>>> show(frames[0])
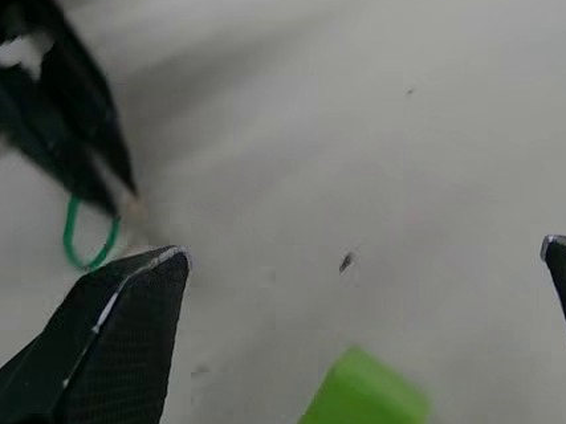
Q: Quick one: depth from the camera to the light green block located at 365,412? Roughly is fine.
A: About 13cm
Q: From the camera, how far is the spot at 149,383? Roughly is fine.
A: About 8cm
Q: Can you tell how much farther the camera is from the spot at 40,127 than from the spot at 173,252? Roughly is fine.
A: About 5cm
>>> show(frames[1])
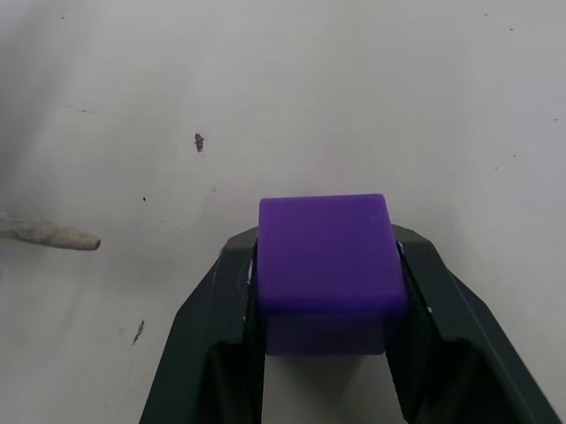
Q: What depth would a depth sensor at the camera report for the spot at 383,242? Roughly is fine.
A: About 7cm
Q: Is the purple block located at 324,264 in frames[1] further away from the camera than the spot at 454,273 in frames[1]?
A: No
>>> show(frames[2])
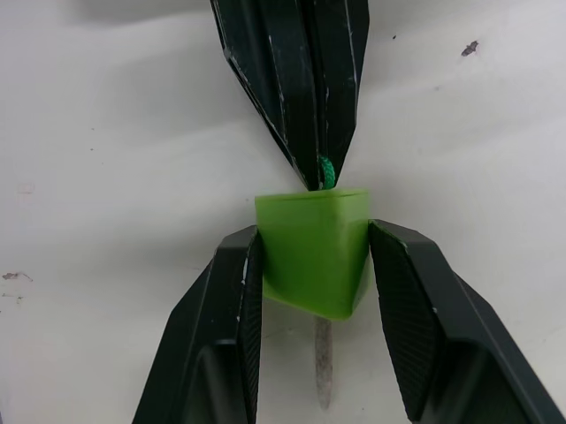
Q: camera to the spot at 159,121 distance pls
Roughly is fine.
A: About 10cm
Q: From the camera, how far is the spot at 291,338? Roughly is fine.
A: About 10cm
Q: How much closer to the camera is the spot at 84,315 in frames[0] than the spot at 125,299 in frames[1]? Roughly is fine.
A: 3cm
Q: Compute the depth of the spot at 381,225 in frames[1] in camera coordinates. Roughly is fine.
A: About 7cm
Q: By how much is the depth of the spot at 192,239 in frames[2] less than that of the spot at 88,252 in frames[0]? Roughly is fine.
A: 7cm
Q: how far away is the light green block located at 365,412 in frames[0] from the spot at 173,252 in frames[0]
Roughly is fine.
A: About 7cm
